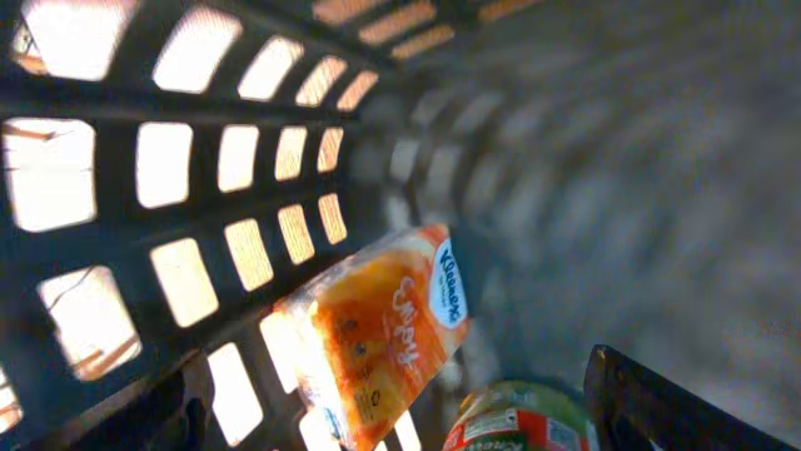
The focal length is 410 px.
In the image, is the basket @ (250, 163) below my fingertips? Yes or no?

no

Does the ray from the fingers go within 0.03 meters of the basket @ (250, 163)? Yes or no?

no

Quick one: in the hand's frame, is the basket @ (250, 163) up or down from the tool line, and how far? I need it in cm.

up by 3.6 centimeters

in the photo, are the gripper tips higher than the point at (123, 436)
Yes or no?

yes

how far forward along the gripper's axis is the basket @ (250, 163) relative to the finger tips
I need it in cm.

4.7 centimeters

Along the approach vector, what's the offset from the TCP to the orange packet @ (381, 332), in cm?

2.9 centimeters

